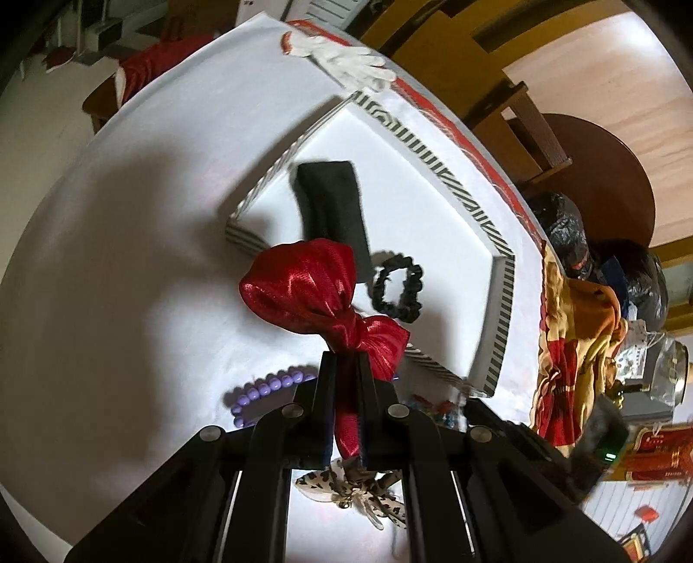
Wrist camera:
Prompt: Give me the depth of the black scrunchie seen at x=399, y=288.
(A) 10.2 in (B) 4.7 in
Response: (A) 10.2 in

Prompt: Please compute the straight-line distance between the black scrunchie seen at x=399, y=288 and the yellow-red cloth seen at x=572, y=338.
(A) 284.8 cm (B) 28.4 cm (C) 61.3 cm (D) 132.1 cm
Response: (C) 61.3 cm

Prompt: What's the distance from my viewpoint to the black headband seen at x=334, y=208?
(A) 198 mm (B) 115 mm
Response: (A) 198 mm

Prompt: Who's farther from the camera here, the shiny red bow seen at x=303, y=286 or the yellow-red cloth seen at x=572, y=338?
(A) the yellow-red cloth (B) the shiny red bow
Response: (A) the yellow-red cloth

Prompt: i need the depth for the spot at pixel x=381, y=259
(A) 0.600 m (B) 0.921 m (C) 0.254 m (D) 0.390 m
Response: (C) 0.254 m

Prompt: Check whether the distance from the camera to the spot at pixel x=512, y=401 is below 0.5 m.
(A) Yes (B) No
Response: (A) Yes

